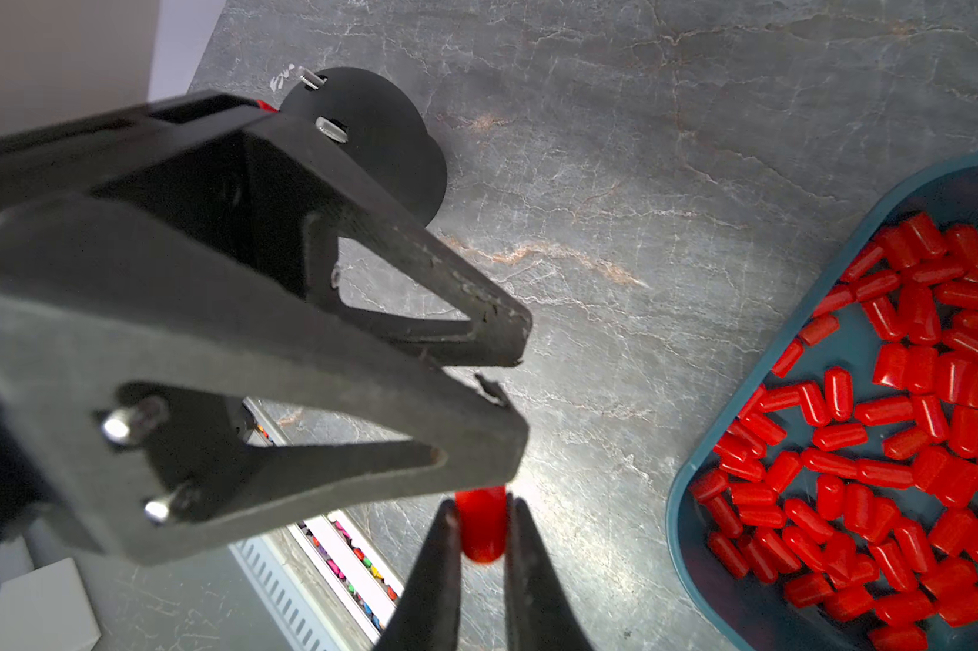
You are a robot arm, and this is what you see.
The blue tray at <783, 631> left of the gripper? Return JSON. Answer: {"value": false}
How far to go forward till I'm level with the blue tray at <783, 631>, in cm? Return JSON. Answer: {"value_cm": 5.6}
